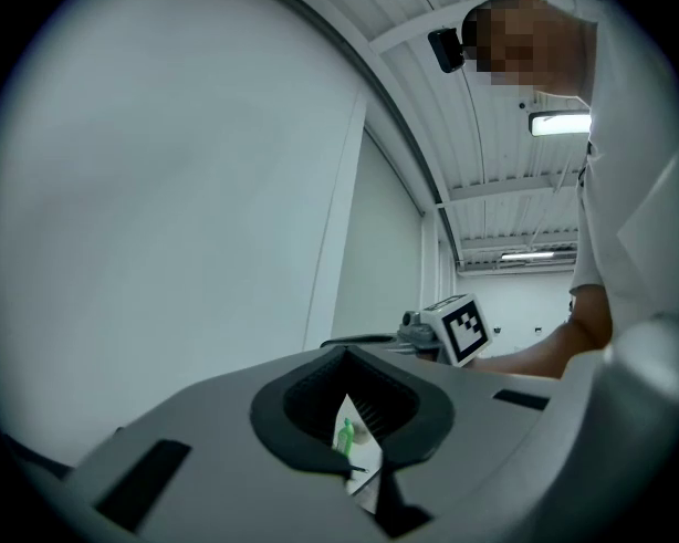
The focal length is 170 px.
Relative to the camera, is the point at (406,229) farther off than the point at (493,306)? (Y/N) Answer: N
Please identify which of the point at (445,250) and the point at (365,138) is nearest the camera. Answer: the point at (365,138)
depth check: the point at (263,208) beyond the point at (337,260)? (Y/N) Answer: N
